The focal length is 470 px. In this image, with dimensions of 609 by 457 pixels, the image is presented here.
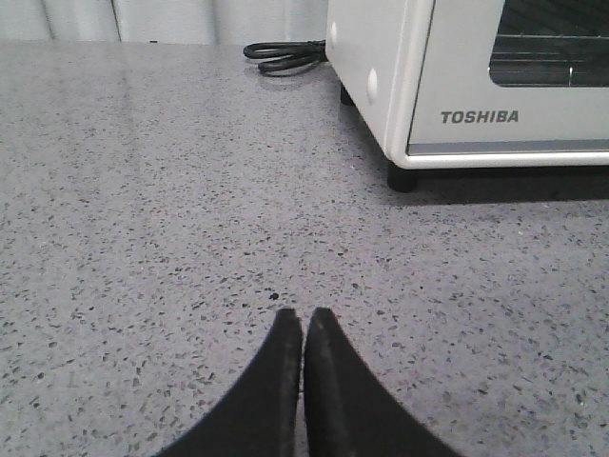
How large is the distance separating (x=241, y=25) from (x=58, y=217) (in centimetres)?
39.1

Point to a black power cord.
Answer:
[285,54]

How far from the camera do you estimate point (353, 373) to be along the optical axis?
0.082m

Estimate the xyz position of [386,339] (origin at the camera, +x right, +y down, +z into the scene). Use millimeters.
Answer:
(32, 51, 186)

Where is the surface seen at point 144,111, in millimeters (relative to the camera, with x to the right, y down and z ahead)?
(-131, -79, 383)

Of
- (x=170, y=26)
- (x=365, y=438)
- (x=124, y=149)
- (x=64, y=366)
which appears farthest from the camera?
(x=170, y=26)

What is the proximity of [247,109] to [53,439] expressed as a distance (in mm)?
294

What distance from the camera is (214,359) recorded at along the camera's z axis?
17.7cm

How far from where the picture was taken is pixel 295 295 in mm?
206

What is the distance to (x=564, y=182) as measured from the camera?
294mm

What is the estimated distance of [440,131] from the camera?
0.238 meters

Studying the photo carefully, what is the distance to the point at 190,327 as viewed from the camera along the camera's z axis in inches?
7.47

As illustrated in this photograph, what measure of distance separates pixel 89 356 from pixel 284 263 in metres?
0.090

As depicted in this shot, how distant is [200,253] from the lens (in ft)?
0.750

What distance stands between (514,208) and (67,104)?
348 mm

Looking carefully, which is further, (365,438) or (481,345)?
(481,345)

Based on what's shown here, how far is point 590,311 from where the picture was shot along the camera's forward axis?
0.656 feet

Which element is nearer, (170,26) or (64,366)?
(64,366)
